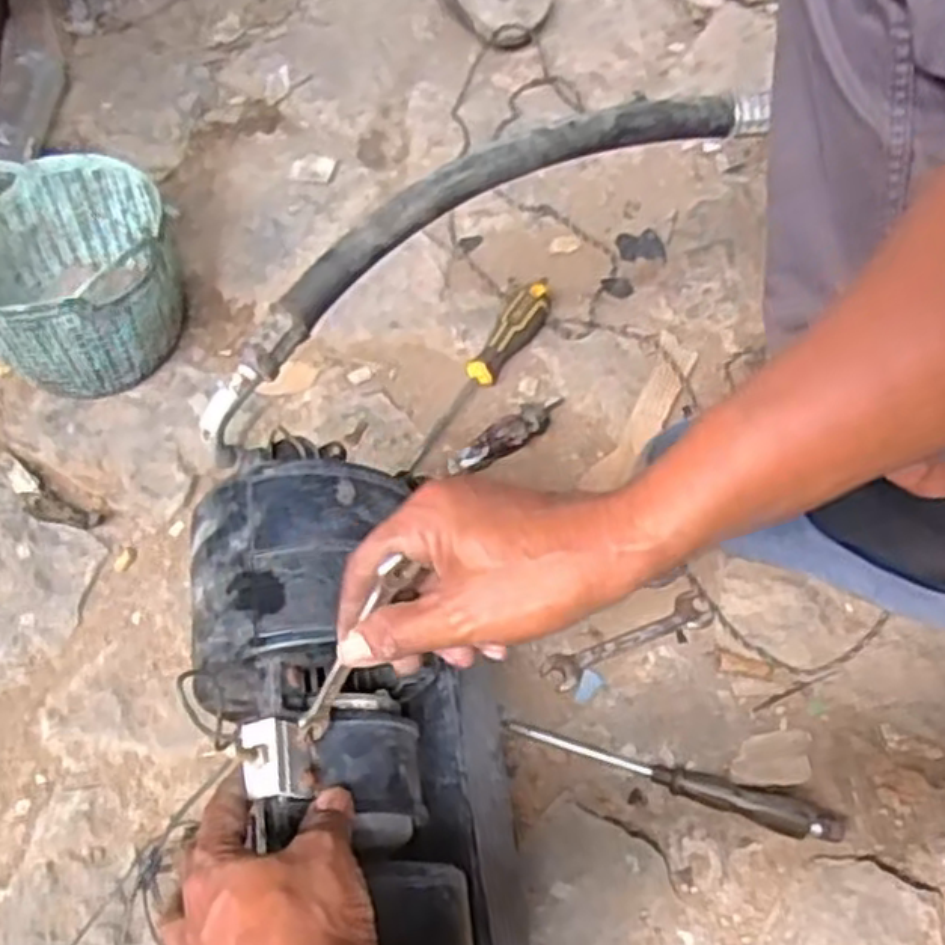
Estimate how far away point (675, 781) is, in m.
0.69
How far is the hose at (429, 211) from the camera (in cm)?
55.2
